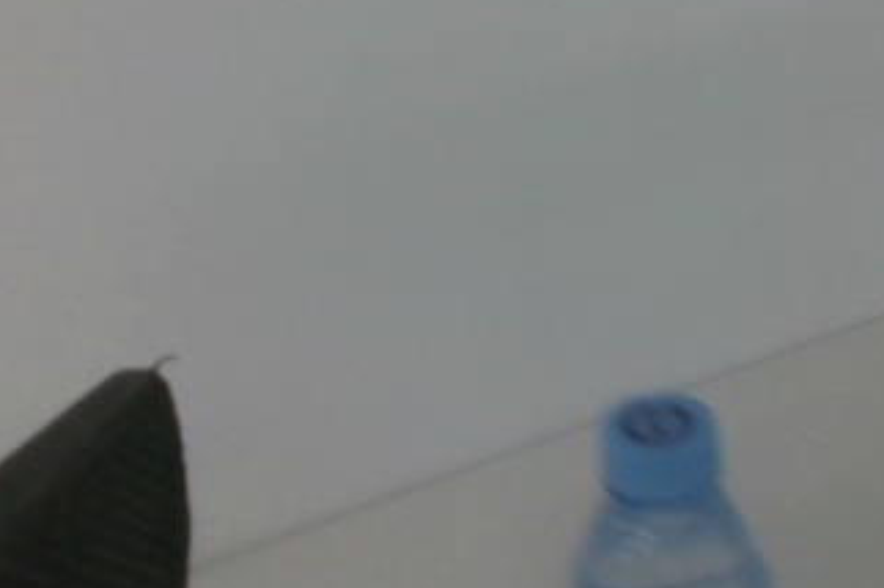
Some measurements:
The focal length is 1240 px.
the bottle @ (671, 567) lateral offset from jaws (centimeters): right 3.5
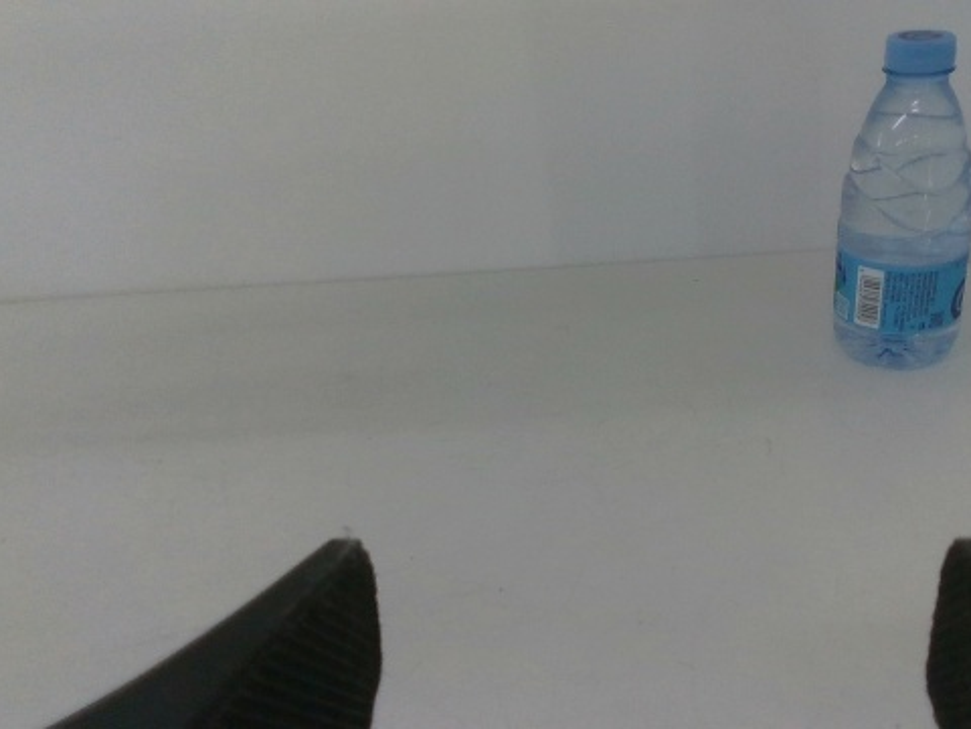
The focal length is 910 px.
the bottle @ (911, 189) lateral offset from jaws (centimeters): right 13.6
